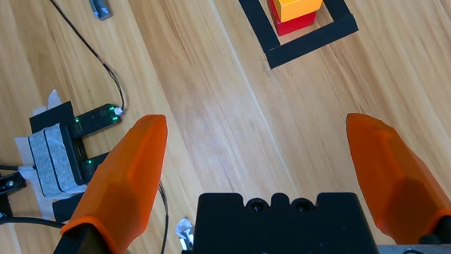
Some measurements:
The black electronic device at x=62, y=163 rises 20mm from the work surface.
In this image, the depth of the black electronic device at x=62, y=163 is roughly 339mm.
